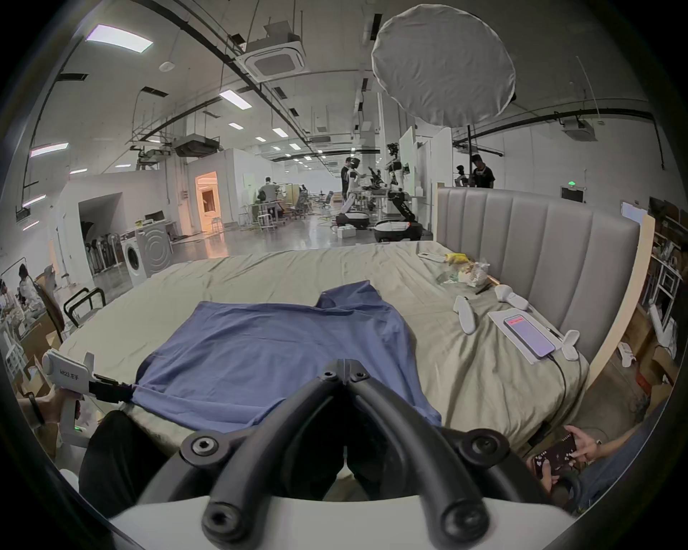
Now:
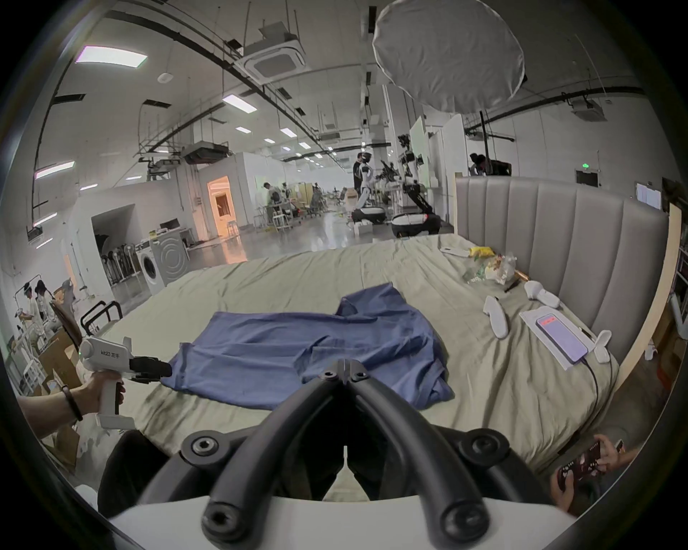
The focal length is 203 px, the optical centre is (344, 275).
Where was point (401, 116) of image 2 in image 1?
[392, 125]
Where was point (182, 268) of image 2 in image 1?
[165, 260]
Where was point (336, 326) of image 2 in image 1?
[316, 317]
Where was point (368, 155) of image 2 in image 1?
[356, 160]
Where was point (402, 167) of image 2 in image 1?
[389, 175]
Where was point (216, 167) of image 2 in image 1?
[206, 161]
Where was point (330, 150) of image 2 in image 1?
[320, 153]
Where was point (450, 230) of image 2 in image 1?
[430, 238]
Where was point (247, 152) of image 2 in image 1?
[237, 149]
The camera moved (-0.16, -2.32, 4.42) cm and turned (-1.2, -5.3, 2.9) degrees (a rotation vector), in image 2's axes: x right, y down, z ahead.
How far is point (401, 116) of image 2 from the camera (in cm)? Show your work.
In image 1: (392, 125)
Lens distortion: too large to triangulate
Depth ≈ 464.8 cm
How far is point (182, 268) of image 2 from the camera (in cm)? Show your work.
In image 1: (165, 260)
Lens distortion: too large to triangulate
Depth ≈ 233.3 cm
